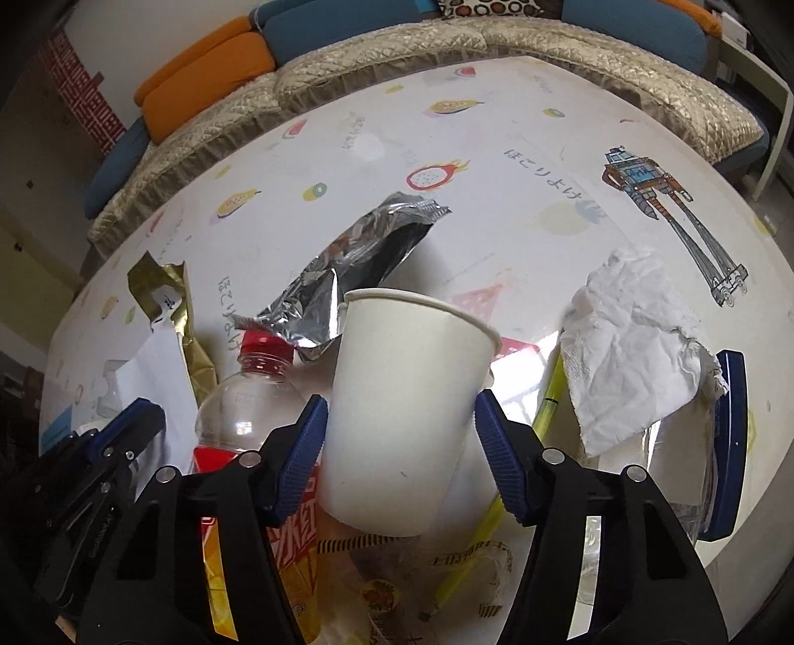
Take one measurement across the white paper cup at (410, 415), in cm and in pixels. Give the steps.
Real span ≈ 5.3 cm
Endpoints: (330, 403), (469, 424)
Span in pixels = √((469 - 330)² + (424 - 403)²) = 141 px
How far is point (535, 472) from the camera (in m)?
0.069
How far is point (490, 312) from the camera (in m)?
0.170
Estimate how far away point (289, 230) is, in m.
0.244
